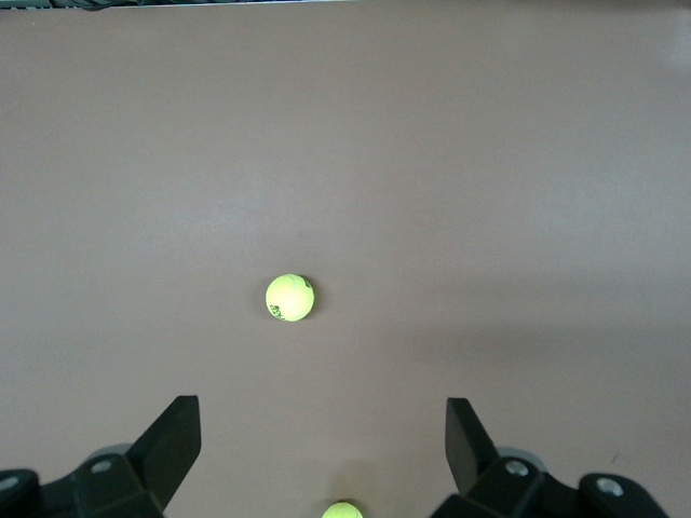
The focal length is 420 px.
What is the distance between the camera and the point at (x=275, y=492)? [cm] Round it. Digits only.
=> 66
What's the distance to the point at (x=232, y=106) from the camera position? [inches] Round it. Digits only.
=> 25
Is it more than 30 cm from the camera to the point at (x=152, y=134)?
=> Yes
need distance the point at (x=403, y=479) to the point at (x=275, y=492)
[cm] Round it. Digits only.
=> 20
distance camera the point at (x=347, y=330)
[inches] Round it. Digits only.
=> 25
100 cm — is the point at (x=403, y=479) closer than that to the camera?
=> Yes
